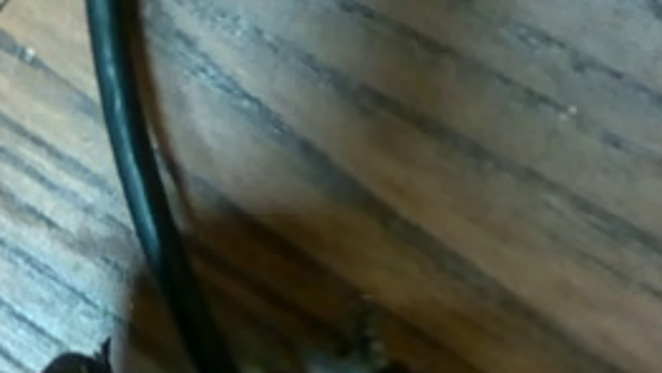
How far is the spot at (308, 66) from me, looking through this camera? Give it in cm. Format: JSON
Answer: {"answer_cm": 9.3}
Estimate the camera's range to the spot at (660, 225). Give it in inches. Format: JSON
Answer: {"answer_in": 3.7}
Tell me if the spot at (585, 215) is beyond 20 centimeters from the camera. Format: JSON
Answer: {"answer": false}
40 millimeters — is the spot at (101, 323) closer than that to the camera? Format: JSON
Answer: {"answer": false}
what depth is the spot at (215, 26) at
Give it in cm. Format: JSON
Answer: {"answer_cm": 9.2}
